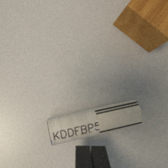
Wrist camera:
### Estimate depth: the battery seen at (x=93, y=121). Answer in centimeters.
12.3cm

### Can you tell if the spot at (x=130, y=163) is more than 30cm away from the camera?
no

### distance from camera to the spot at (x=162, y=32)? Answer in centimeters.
12.2cm

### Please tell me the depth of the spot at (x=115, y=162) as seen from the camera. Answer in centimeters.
13.6cm

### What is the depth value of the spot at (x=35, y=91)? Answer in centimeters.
13.4cm

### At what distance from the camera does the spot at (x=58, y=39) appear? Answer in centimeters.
14.0cm

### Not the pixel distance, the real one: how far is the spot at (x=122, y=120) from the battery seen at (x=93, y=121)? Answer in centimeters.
1.6cm

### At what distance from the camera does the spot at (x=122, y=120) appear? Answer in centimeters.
12.6cm

